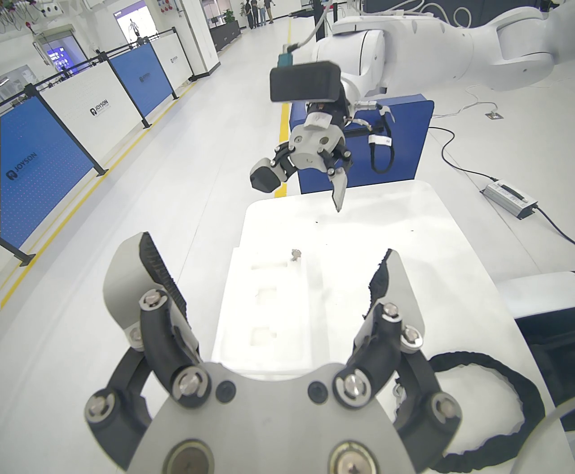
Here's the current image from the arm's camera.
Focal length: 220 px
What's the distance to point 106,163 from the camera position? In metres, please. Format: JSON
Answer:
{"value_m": 2.992}
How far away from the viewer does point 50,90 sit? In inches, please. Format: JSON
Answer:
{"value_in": 86.5}
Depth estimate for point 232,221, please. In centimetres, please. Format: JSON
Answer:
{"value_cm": 164.6}
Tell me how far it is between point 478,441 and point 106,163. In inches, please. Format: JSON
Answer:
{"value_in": 162.1}
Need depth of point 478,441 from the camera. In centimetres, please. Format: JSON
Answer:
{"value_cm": 28.1}
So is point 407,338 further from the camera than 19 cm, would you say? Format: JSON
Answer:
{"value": false}
